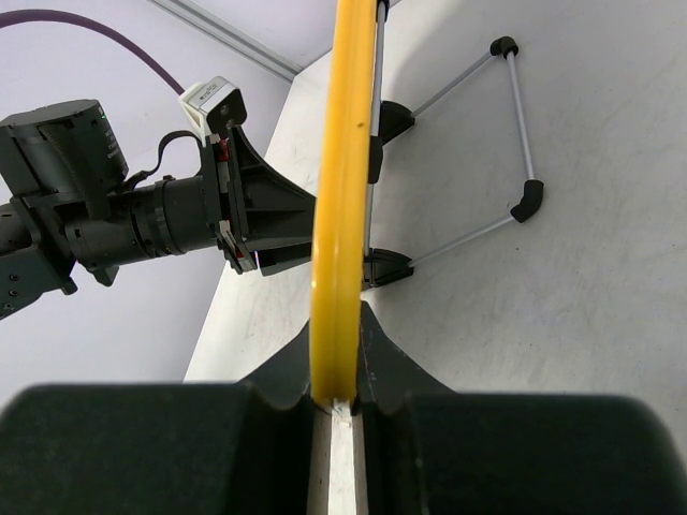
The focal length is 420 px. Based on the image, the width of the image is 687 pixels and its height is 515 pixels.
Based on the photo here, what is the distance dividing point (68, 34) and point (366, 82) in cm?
82.3

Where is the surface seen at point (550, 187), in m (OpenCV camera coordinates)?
(0.116, -0.043, 0.236)

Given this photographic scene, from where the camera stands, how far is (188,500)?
2.8cm

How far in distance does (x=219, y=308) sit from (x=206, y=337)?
63mm

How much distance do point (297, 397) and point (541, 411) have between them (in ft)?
0.142

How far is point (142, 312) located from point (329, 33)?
59.4 cm

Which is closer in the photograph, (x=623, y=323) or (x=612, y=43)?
(x=623, y=323)

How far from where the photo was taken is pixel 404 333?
11.88 inches

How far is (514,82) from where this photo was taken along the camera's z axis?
286mm

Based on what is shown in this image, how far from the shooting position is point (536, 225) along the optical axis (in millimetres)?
236

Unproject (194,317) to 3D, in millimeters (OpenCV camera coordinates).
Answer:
(-297, 107, 829)

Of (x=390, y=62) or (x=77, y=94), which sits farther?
(x=77, y=94)

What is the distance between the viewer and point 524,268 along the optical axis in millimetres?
233

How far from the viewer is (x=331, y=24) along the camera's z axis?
64.3 cm

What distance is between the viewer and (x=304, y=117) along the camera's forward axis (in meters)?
0.677

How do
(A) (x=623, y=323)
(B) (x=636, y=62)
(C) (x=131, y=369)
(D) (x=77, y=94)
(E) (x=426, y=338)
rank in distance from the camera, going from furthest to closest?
(C) (x=131, y=369) → (D) (x=77, y=94) → (E) (x=426, y=338) → (B) (x=636, y=62) → (A) (x=623, y=323)

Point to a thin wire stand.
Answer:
(521, 127)

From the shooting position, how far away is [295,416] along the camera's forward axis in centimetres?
4.3
